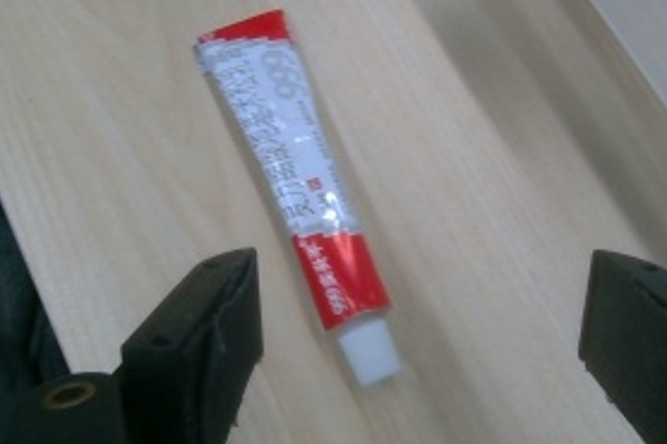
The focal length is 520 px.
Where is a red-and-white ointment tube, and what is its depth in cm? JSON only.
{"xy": [248, 56], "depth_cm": 16.2}
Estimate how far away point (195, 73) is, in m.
0.18
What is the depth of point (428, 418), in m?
0.16
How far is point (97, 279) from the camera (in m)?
0.16
